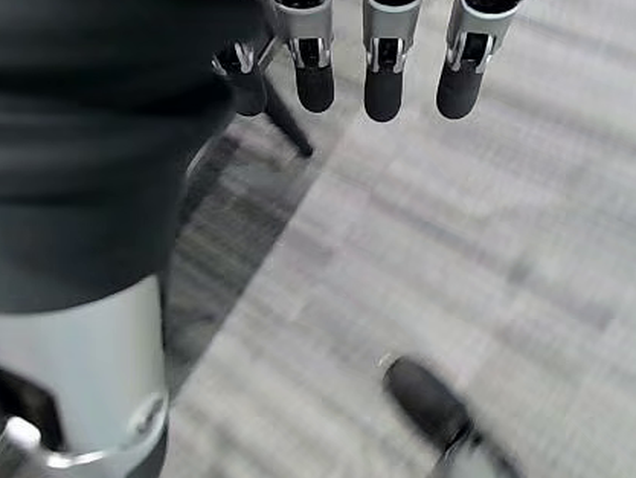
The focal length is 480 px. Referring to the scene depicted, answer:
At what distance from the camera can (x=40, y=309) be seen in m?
0.063

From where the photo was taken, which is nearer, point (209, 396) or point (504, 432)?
point (504, 432)

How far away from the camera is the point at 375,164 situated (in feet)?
2.274

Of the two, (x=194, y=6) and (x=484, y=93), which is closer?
(x=194, y=6)

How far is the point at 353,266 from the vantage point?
0.663 meters

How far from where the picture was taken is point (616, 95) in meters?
0.627

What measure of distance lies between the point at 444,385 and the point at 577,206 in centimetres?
28.4

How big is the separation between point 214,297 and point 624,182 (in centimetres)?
57.5

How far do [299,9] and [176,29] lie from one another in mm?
82

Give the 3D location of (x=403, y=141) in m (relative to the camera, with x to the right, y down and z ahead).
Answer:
(0.123, -0.143, 0.691)

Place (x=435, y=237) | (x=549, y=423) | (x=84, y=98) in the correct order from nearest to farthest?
(x=84, y=98), (x=549, y=423), (x=435, y=237)

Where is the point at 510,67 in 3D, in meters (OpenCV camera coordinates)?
(0.277, -0.248, 0.675)

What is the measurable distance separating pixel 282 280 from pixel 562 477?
1.350 feet

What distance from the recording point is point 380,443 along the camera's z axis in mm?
597

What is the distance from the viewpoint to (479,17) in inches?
4.88

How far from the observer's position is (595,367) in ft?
1.815

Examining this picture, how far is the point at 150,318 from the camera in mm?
76

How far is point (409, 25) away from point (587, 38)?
2.135 feet

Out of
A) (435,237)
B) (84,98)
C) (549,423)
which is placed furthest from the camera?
(435,237)

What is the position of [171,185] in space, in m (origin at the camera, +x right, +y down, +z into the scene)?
(-0.021, -0.008, 0.070)

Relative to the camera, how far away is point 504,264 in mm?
609

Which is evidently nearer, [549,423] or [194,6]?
[194,6]

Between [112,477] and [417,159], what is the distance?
636mm
